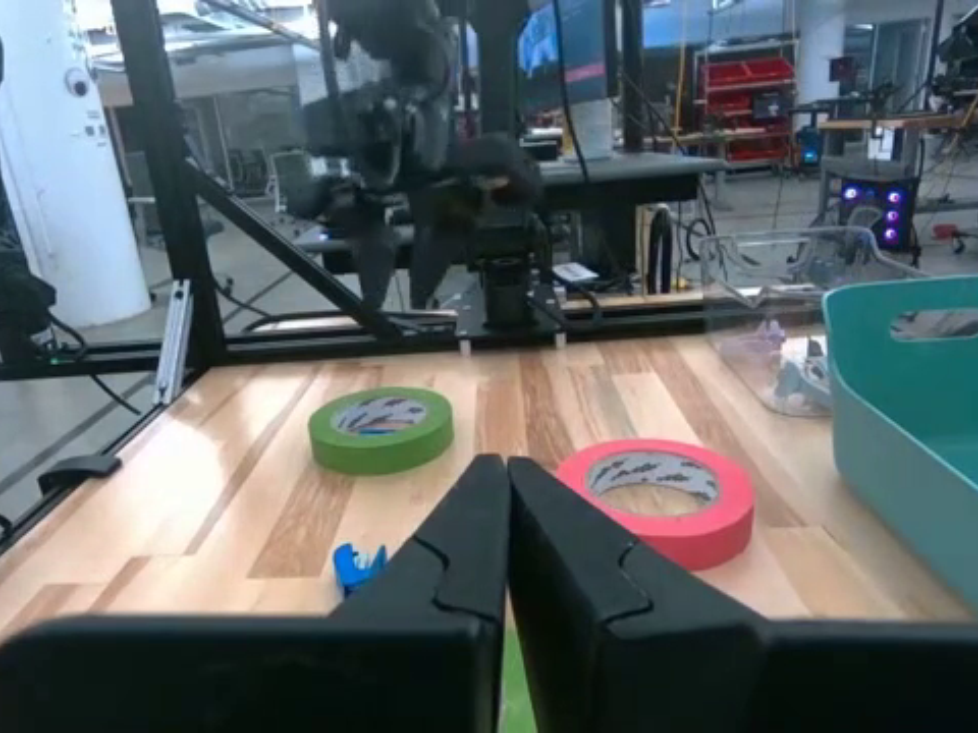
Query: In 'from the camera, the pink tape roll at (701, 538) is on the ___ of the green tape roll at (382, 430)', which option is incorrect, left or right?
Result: Left
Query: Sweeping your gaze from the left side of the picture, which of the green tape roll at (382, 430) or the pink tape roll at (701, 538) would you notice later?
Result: The pink tape roll
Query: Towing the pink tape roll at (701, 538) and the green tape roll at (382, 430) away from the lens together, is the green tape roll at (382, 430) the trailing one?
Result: No
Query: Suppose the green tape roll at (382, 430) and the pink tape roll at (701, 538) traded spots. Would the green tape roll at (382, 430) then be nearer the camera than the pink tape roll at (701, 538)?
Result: Yes
